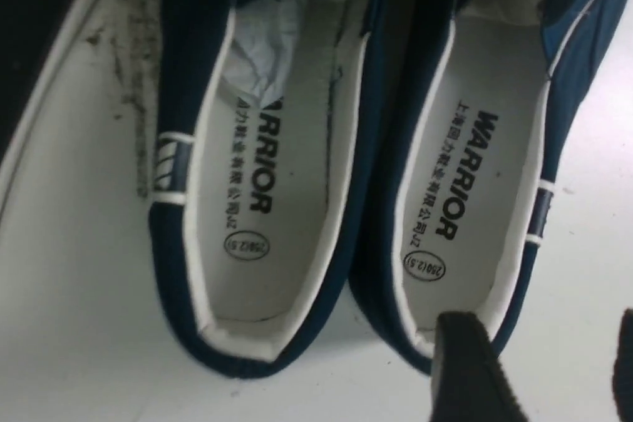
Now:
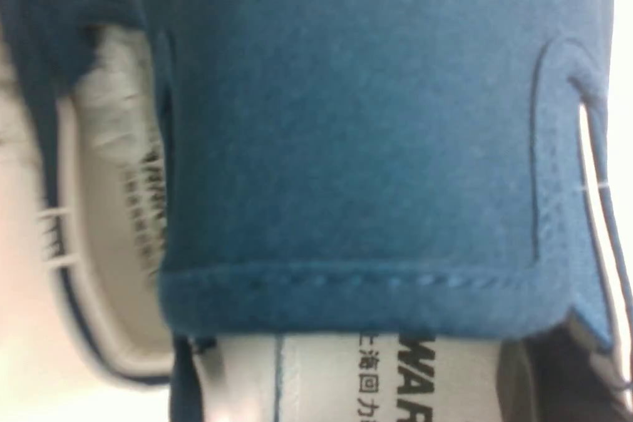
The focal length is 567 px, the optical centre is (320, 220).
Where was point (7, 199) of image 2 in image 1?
[85, 107]
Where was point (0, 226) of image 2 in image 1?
[67, 135]
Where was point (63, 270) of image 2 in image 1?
[179, 205]
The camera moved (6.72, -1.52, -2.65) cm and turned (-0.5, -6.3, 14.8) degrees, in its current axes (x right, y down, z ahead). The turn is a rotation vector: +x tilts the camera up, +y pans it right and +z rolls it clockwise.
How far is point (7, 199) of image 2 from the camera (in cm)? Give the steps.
Match in image 1: (85, 107)
Lens distortion: small
Without the rotation = (85, 107) rotated by (0.5, 6.3, -14.8) degrees = (134, 160)
Parallax in x = 134 - 7 = 127 px
Pixels from centre = 134 - 320 = -186 px
Depth = (focal length * move right - pixels from centre * move ahead) / parallax = (567 * 6.72 - (-186) * (-2.65)) / 127 = (3810.24 - 492.9) / 127 = 3317.34 / 127 = 26.1 cm
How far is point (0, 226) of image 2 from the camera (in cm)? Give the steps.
Match in image 1: (67, 135)
Lens distortion: small
Without the rotation = (67, 135) rotated by (0.5, 6.3, -14.8) degrees = (125, 191)
Parallax in x = 125 - 0 = 125 px
Pixels from centre = 125 - 320 = -195 px
Depth = (focal length * move right - pixels from centre * move ahead) / parallax = (567 * 6.72 - (-195) * (-2.65)) / 125 = (3810.24 - 516.75) / 125 = 3293.49 / 125 = 26.3 cm
